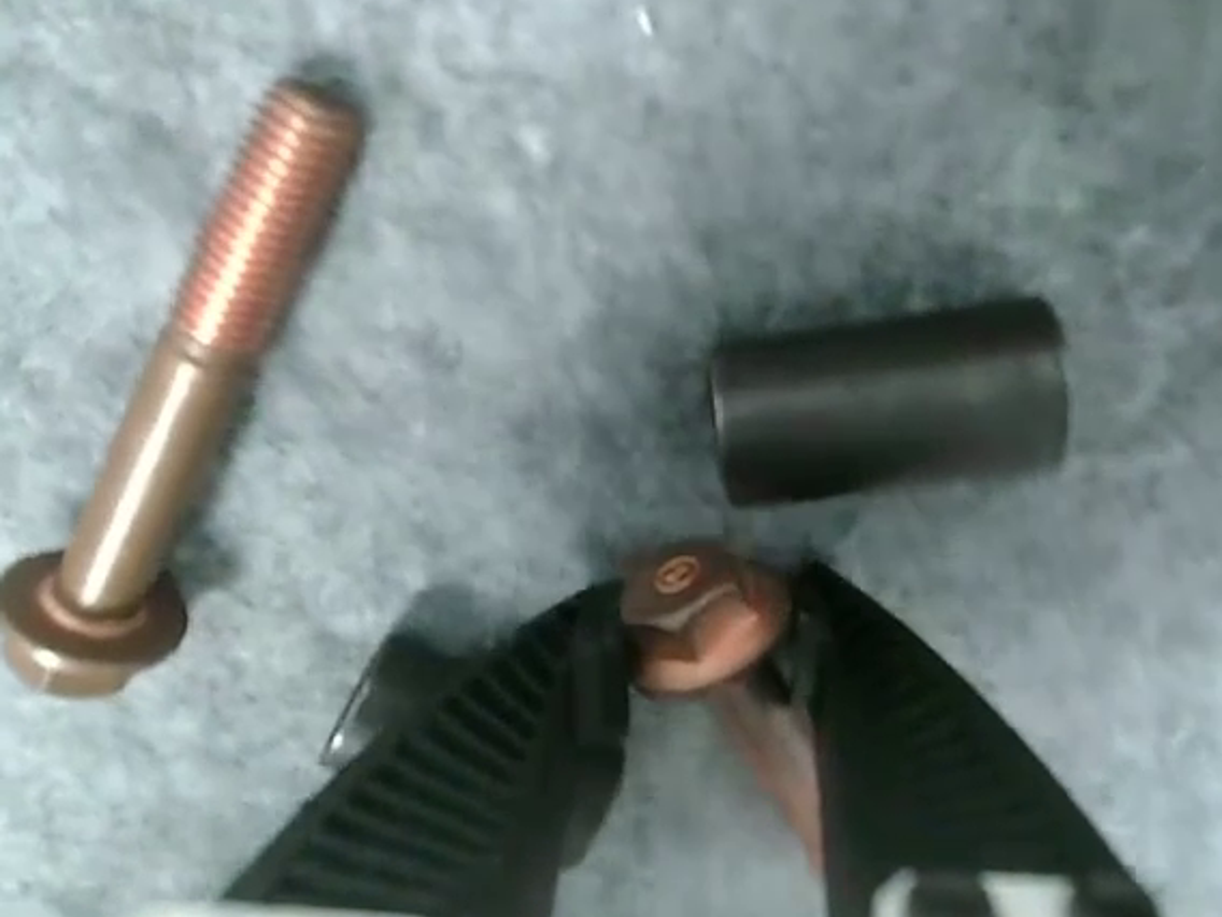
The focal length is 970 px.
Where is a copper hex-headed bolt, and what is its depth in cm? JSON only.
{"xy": [93, 612], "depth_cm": 10.9}
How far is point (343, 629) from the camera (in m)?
0.125
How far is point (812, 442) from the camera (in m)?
0.095
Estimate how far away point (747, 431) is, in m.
0.095
